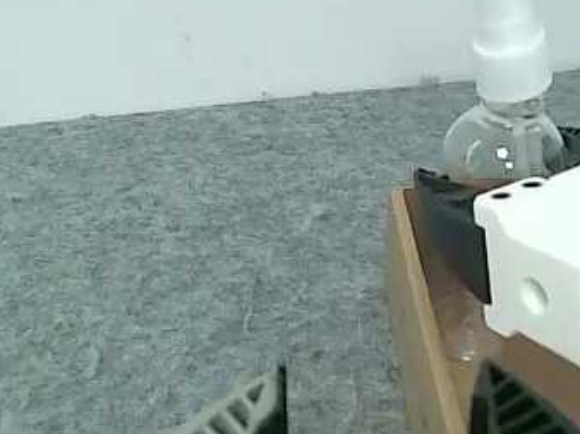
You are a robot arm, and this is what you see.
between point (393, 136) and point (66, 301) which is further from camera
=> point (393, 136)
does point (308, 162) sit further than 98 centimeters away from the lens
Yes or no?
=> No
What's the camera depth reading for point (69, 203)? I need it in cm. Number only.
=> 45.0
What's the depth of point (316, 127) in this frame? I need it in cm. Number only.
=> 49.9
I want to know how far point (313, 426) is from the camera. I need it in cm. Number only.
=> 31.1
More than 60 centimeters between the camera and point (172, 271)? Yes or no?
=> No
